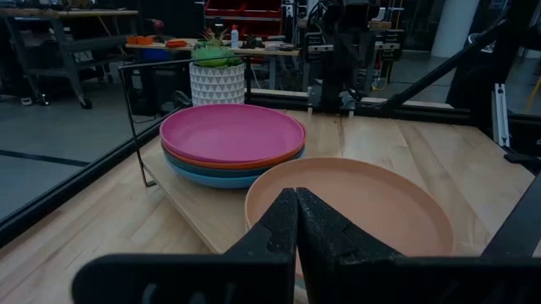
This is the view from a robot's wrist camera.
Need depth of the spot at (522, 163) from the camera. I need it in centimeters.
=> About 52.3 cm.
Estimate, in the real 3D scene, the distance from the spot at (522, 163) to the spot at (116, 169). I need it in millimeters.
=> Looks like 744 mm.
